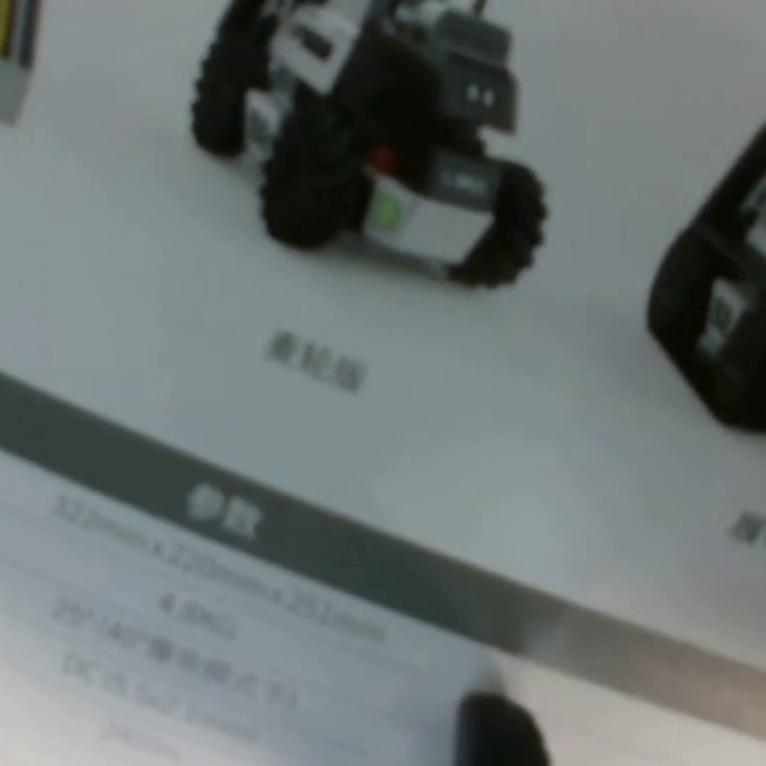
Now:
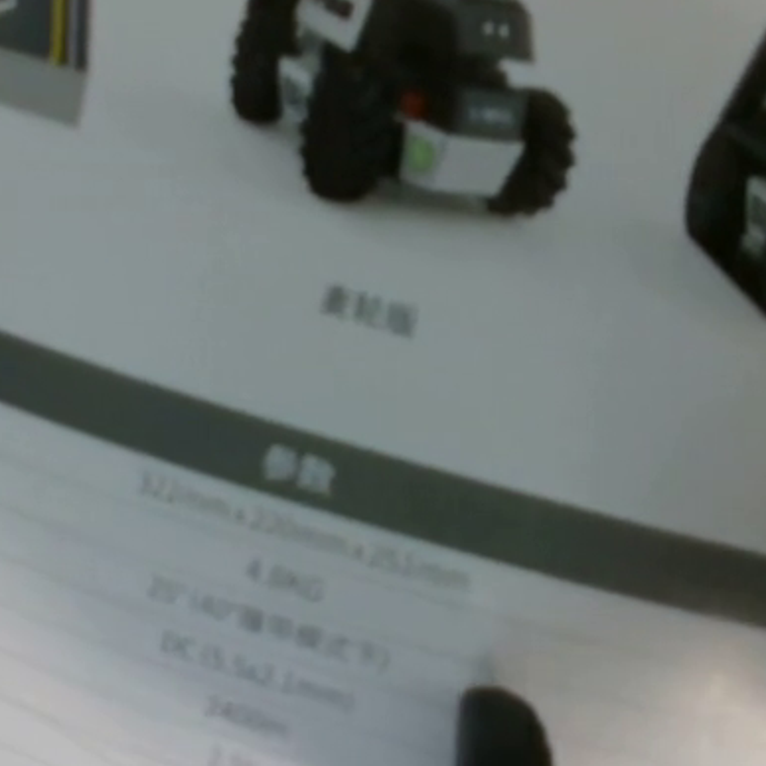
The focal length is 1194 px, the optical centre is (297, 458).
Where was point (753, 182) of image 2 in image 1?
moved
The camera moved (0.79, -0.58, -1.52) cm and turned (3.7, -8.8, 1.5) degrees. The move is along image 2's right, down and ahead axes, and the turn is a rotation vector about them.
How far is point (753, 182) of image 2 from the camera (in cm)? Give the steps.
Match in image 1: it moved, so can't triangulate
Estimated depth: about 11.6 cm
